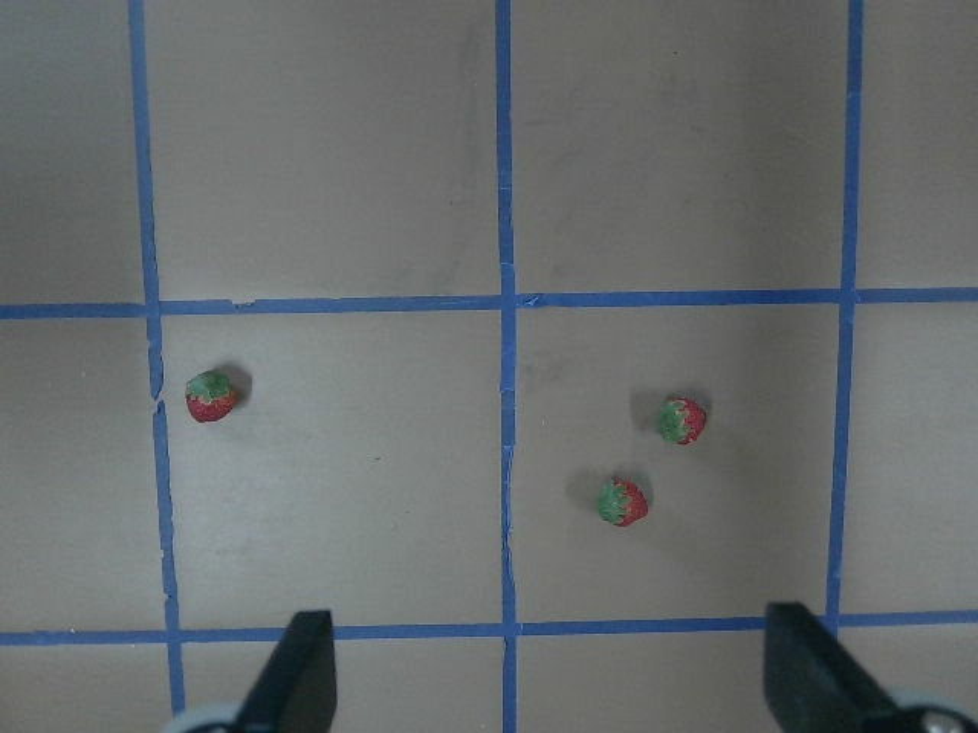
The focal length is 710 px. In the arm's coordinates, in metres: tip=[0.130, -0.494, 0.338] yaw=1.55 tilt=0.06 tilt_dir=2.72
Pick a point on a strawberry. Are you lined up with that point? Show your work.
Strawberry: at (211, 397)
Spot straight below the gripper: (502, 426)
Error right in the image ≈ -0.192 m
Error up in the image ≈ 0.029 m
Image right, in the arm's axes = (cos(yaw), sin(yaw)) = (cos(1.55), sin(1.55)) = (0.021, 1.000)
Image up, in the arm's axes = (-sin(yaw), cos(yaw)) = (-1.000, 0.021)
Move = error right × image right + error up × image up = -0.192 × (0.021, 1.000) + 0.029 × (-1.000, 0.021) = (-0.033, -0.191) m
Target = tip + move = (0.130, -0.494) + (-0.033, -0.191) = (0.097, -0.685) m
Distance to move = √((-0.033)² + (-0.191)²) = 0.194 m
Lined up (within 0.02 m)? 0.194 ≥ 0.02, so no
